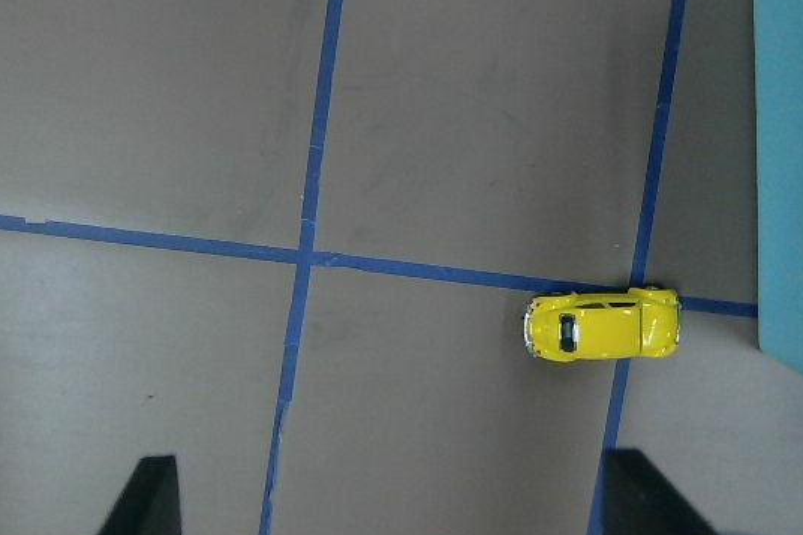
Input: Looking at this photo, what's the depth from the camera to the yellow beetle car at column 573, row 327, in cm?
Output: 46.4 centimeters
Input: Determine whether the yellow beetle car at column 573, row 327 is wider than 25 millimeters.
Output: yes
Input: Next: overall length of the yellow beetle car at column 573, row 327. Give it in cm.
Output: 10.2 centimeters
